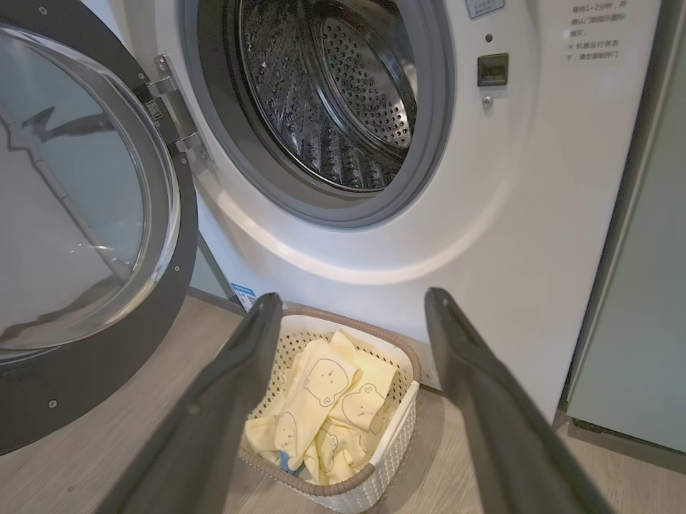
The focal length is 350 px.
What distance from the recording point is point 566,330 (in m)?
0.335

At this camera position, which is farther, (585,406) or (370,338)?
(370,338)

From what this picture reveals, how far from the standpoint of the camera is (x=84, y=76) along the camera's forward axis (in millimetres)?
368

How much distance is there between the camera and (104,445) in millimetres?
643

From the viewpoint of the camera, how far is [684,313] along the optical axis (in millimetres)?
262

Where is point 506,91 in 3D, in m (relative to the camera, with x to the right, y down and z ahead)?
(0.120, -0.122, 0.251)

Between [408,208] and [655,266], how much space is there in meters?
0.215

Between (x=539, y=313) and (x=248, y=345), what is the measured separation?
34.1 cm

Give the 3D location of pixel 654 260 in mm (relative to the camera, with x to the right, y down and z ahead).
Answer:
(236, 2, 251)

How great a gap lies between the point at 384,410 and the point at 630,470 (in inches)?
12.84

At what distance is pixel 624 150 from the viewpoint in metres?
0.220

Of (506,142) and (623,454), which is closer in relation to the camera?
(506,142)

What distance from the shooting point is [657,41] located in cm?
18.0

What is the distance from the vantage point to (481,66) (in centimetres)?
24.9

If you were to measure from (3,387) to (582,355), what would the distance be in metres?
0.549

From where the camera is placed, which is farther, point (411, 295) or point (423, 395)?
point (423, 395)

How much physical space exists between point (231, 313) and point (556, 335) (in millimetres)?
716

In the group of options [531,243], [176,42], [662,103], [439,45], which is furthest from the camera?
[176,42]

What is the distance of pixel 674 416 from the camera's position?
33.0cm

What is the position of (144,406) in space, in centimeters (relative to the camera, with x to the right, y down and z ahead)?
(-39.6, 29.9, 69.7)

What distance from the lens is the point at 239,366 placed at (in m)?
0.076

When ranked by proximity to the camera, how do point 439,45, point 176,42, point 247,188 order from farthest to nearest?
point 247,188, point 176,42, point 439,45

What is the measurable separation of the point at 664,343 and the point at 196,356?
789 millimetres
